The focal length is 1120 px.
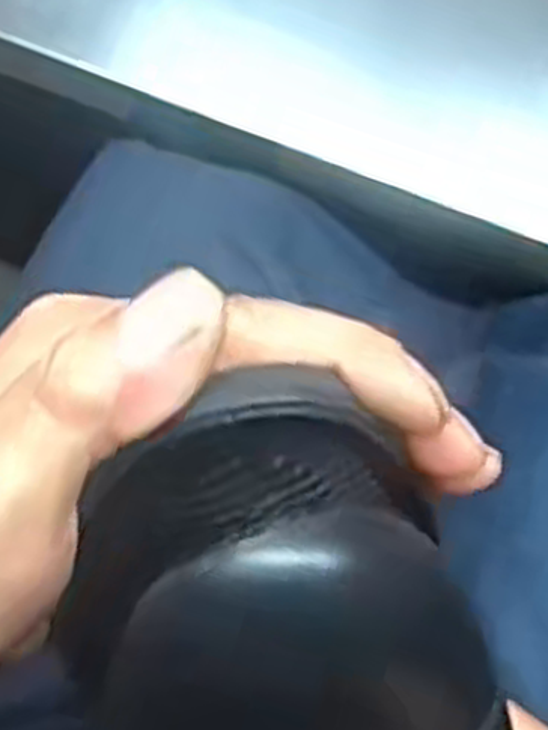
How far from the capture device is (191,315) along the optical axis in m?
0.206

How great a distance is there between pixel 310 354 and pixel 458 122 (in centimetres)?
36.6

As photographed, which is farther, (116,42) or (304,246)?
(116,42)

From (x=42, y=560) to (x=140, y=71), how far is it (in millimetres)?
392

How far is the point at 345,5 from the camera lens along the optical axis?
1.851 feet

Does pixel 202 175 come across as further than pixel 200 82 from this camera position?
No

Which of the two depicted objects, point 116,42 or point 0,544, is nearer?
point 0,544

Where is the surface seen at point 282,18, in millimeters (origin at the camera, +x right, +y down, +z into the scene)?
(4, -176, 566)

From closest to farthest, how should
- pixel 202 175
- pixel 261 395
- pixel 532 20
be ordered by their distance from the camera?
1. pixel 261 395
2. pixel 202 175
3. pixel 532 20

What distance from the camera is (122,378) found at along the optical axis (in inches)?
8.09

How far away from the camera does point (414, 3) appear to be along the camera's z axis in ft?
1.837

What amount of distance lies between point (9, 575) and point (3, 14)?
42.2cm

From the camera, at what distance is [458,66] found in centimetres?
55.7

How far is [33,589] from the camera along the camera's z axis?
22.7cm

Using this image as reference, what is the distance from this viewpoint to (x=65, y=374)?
205 millimetres

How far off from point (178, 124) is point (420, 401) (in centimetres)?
39.0

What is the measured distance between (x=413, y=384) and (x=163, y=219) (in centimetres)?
27.4

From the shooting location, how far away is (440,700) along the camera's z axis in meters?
0.230

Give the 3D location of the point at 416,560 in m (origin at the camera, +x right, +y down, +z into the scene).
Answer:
(0.028, 0.038, 0.219)

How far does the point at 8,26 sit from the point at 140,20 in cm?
6.7

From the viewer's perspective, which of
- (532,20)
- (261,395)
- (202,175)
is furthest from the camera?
(532,20)

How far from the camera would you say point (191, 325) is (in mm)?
206

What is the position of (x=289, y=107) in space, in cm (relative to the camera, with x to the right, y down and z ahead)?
(0.8, -13.1, 56.8)
